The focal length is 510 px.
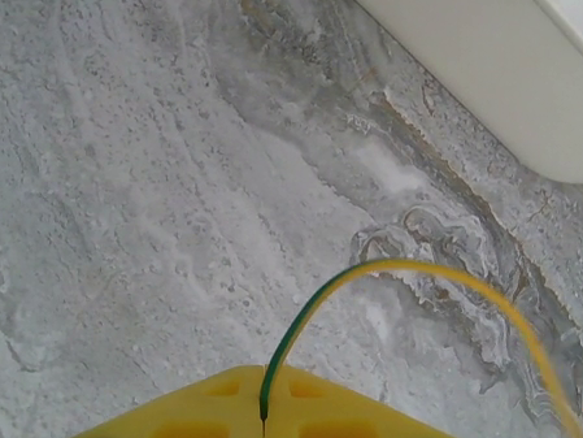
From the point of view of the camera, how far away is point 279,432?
6.8cm

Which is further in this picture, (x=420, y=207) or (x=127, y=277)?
(x=420, y=207)

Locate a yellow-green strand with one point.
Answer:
(407, 265)

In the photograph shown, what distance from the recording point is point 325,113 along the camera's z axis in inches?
8.23

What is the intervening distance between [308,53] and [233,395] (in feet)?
0.522

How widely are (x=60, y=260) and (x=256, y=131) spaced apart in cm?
8.5

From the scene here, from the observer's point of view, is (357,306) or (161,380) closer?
(161,380)

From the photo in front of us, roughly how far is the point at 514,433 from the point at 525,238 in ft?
0.306

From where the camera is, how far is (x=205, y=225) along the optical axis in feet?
0.610

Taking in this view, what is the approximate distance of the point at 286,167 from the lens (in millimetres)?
201

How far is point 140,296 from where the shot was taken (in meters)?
0.175

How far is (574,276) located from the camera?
27.3 cm

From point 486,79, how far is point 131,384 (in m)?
0.175

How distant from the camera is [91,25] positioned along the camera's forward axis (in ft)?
0.553

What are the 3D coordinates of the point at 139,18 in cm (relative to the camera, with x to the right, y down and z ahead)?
(-5.4, -7.1, 17.6)

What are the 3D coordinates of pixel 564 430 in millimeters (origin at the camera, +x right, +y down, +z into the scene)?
(137, 106, 267)

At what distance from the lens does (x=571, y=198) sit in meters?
0.274

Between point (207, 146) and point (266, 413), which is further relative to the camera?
point (207, 146)
